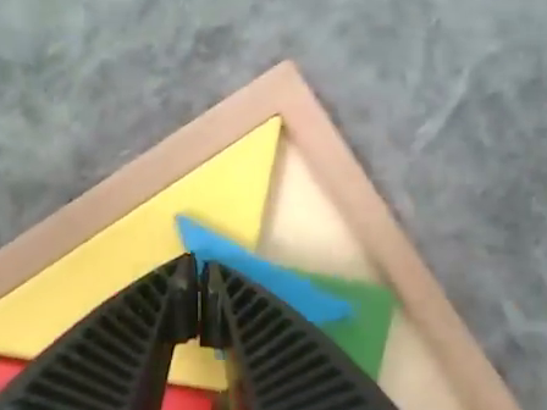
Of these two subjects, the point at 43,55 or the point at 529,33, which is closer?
the point at 43,55

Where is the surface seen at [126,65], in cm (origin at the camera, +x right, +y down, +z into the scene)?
(-3.9, -3.8, 14.5)

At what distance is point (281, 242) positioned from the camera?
15.0 centimetres

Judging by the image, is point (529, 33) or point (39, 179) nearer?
point (39, 179)

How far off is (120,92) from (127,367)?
0.260ft

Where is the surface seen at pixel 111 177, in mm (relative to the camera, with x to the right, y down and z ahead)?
(-42, -7, 139)

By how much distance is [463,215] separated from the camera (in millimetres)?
161

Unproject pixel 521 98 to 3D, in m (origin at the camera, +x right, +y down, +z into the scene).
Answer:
(0.070, -0.031, 0.164)

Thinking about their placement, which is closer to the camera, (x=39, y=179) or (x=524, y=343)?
(x=39, y=179)

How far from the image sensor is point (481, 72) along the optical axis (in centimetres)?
16.2

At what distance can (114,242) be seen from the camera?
0.455 ft

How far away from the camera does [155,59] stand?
14.6 centimetres

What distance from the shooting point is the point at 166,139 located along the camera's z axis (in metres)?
0.141

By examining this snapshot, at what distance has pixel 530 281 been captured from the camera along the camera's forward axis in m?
0.165

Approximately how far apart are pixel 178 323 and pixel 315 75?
0.079m

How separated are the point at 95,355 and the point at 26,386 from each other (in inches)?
0.48

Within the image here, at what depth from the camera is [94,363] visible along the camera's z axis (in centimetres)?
9.2

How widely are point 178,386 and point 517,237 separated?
102mm

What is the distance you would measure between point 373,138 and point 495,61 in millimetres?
42

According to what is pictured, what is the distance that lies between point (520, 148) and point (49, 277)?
0.438ft

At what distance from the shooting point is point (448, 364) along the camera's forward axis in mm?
153
